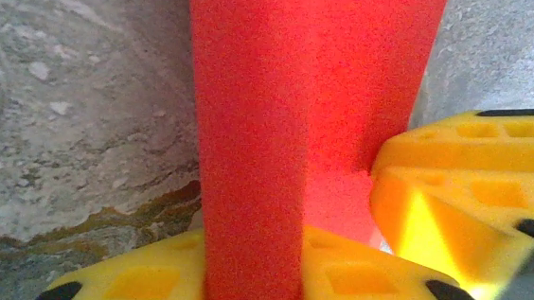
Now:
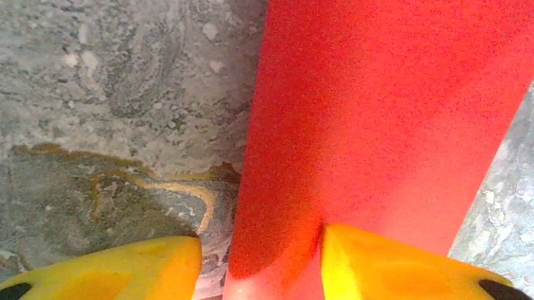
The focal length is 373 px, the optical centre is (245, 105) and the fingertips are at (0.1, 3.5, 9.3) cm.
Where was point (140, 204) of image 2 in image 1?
[10, 278]
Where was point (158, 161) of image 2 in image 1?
[18, 226]
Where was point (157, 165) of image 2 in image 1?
[19, 230]
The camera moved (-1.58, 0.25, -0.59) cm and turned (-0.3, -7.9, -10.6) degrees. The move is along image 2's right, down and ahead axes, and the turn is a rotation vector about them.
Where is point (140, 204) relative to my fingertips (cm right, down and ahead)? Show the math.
Match in image 1: (10, 278)
Lens distortion: small
With the camera's turn undone = (10, 278) rotated by (0.3, 7.9, 10.6) degrees = (52, 225)
Parallax in x = 52 − 140 = -88 px
Pixels from centre = 52 − 245 = -193 px
Depth = (focal length × move right − pixels from centre × move ahead) ÷ parallax = (373 × (-1.58) − (-193) × (-0.59)) ÷ (-88) = (-589.34 − 113.87) ÷ (-88) = -703.21 ÷ (-88) = 8.0 cm
Right of the camera = (x − centre x) × depth ÷ focal length = (140 − 245) × 8.0 ÷ 373 = -2.3 cm
Down from the camera = (y − centre y) × depth ÷ focal length = (204 − 105) × 8.0 ÷ 373 = 2.1 cm
Offset = (right, down, depth) − fingertips = (-2.3, 2.1, 8.0) − (0.1, 3.5, 9.3) = (-2.4, -1.4, -1.3) cm
Would closing now pinch that exact spot? no
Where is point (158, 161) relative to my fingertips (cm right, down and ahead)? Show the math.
Match in image 1: (18, 226)
Lens distortion: small
With the camera's turn undone = (18, 226) rotated by (0.3, 7.9, 10.6) degrees = (67, 179)
Parallax in x = 67 − 158 = -91 px
Pixels from centre = 67 − 245 = -178 px
Depth = (focal length × move right − pixels from centre × move ahead) ÷ parallax = (373 × (-1.58) − (-178) × (-0.59)) ÷ (-91) = (-589.34 − 105.02) ÷ (-91) = -694.36 ÷ (-91) = 7.6 cm
Right of the camera = (x − centre x) × depth ÷ focal length = (158 − 245) × 7.6 ÷ 373 = -1.8 cm
Down from the camera = (y − centre y) × depth ÷ focal length = (161 − 105) × 7.6 ÷ 373 = 1.1 cm
Offset = (right, down, depth) − fingertips = (-1.8, 1.1, 7.6) − (0.1, 3.5, 9.3) = (-1.9, -2.4, -1.7) cm
Would closing now pinch that exact spot? no
